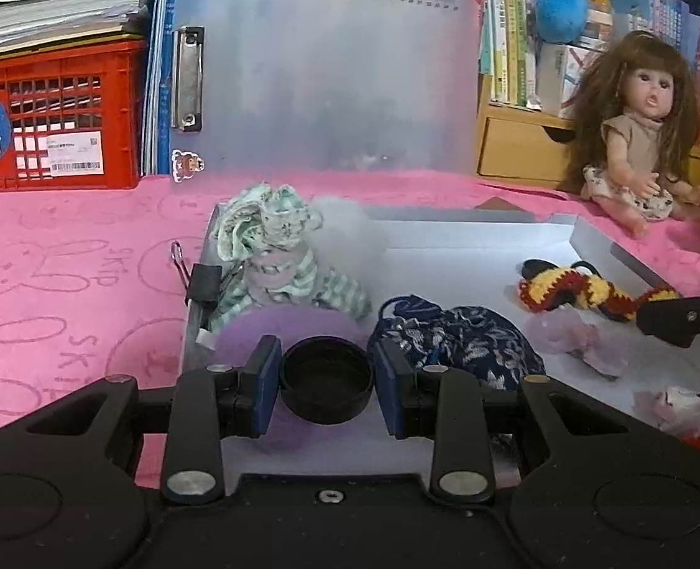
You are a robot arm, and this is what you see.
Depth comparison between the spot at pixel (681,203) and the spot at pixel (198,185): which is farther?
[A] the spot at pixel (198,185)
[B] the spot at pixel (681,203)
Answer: B
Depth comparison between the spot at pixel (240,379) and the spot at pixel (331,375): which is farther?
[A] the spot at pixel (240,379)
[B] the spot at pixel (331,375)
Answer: B
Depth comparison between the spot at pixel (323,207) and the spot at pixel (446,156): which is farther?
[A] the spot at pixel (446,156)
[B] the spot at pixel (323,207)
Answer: A
